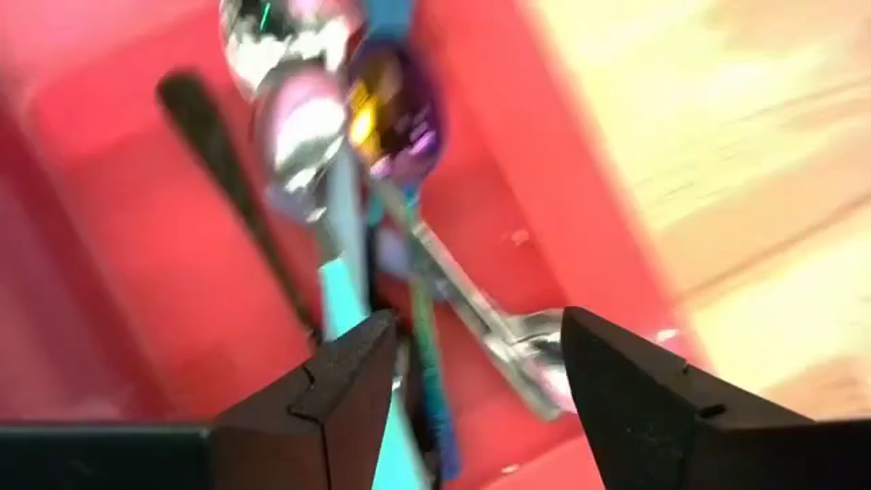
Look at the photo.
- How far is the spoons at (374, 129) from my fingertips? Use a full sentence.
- Measured from the fingertips, the spoons at (374, 129) are 7.9 centimeters away.
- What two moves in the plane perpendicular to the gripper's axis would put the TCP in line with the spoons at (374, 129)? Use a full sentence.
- In the end effector's frame, pointing the fingers straight at the spoons at (374, 129) calls for a shift of 3.2 centimeters to the left and 4.2 centimeters up.
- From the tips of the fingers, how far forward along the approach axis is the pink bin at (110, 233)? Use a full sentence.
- In the pointing direction, the distance still to close between the jaws and the pink bin at (110, 233) is 6.8 centimeters.
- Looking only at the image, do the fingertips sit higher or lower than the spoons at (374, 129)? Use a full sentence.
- The fingertips are lower in the image.
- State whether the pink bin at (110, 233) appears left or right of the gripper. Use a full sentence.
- In this image, the pink bin at (110, 233) sits on the gripper's left.
